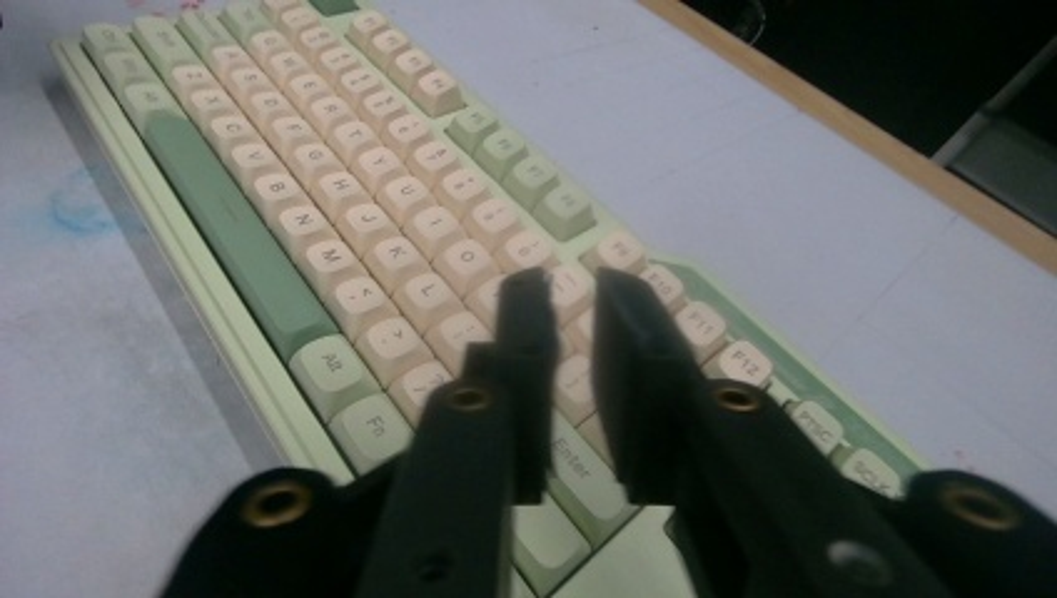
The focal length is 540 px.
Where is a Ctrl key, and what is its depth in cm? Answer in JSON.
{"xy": [367, 427], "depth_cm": 14.4}
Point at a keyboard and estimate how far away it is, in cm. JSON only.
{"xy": [347, 195], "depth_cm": 19.3}
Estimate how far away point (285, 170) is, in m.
0.200
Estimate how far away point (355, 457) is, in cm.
14.2
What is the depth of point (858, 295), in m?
0.266
